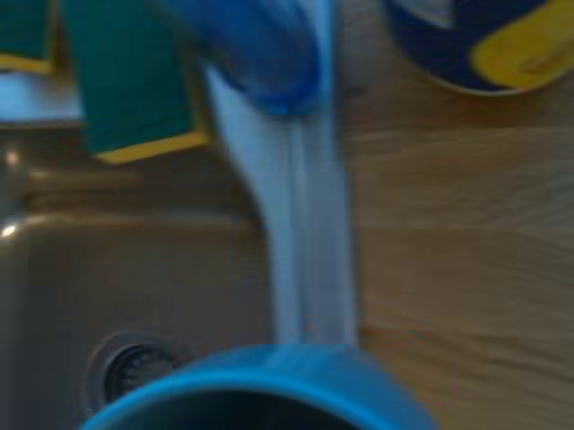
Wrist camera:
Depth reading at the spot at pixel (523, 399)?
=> about 9.7 inches
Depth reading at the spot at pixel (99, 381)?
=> about 11.5 inches
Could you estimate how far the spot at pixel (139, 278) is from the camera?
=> about 11.5 inches
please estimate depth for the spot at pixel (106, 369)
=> about 11.5 inches
